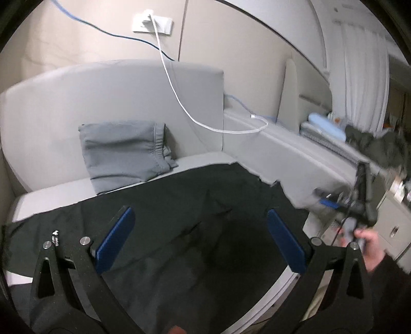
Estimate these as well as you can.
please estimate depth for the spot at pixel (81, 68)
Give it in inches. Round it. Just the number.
14
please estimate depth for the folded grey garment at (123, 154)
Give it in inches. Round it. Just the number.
19
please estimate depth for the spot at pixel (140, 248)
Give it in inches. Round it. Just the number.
11
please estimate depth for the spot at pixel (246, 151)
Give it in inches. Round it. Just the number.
27
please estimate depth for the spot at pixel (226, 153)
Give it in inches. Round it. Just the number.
32
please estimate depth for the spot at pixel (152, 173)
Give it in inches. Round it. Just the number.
20
